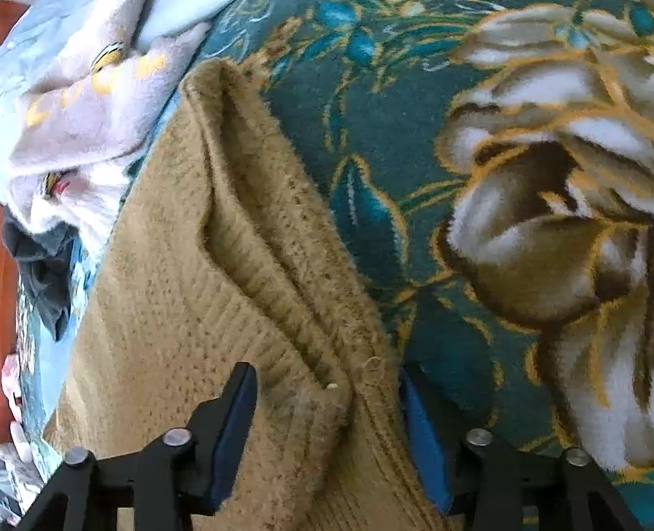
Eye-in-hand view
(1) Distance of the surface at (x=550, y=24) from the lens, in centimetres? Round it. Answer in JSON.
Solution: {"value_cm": 10}
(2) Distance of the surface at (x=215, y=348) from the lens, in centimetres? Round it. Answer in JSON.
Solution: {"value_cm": 14}
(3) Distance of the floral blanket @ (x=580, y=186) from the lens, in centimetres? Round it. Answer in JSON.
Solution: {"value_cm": 9}
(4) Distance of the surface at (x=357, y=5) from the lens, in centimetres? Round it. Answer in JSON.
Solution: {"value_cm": 16}
